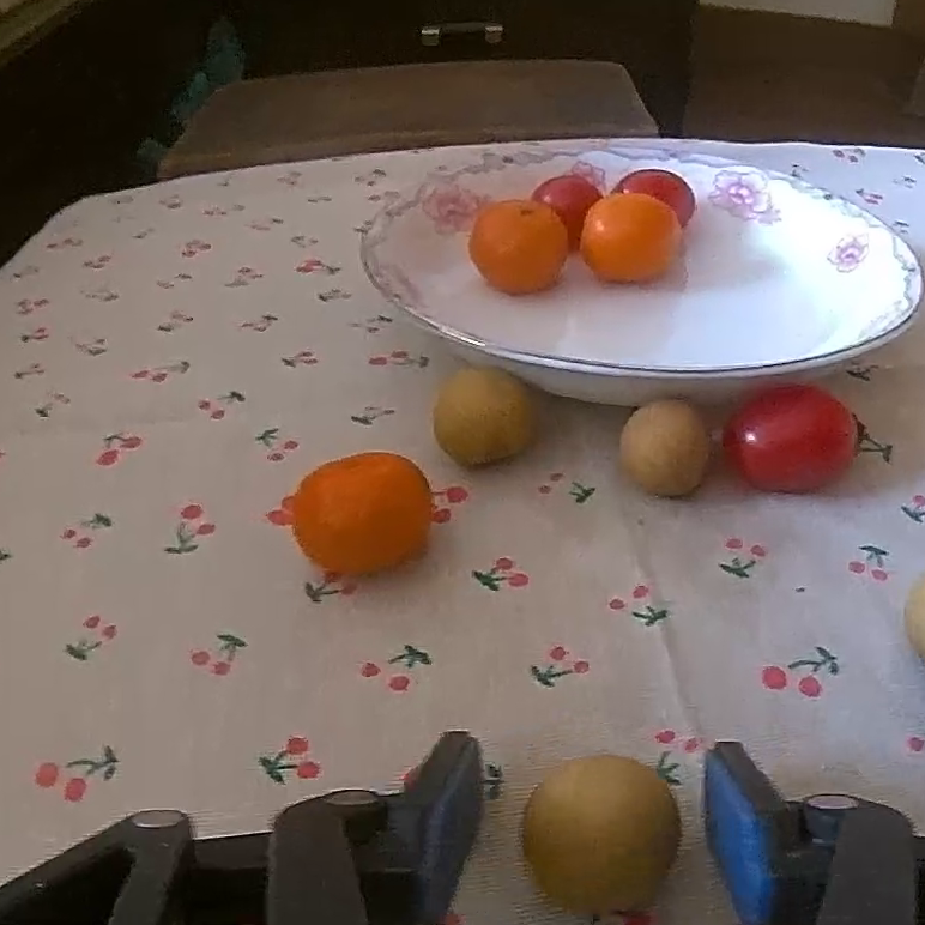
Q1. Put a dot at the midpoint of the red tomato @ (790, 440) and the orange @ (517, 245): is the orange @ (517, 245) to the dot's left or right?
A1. left

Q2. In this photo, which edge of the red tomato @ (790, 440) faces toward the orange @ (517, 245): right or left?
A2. left

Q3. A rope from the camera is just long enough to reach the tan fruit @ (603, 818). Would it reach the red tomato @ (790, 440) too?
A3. no

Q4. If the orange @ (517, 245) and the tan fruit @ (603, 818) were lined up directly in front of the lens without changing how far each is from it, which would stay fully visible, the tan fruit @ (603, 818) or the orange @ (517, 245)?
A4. the tan fruit

